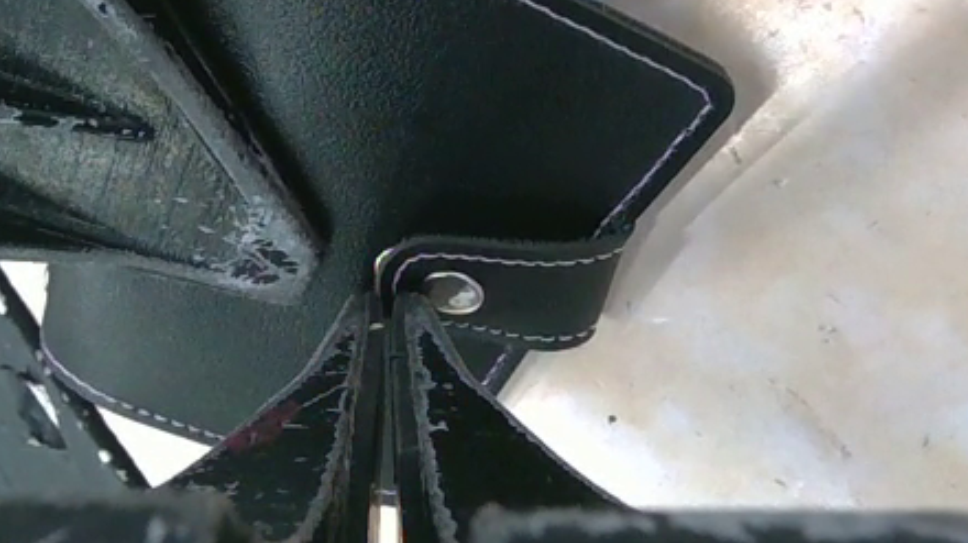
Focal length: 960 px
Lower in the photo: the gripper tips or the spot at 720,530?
the spot at 720,530
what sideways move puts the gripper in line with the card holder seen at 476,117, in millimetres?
right 12 mm
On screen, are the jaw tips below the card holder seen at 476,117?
yes
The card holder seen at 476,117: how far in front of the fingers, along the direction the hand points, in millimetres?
roughly 10 mm
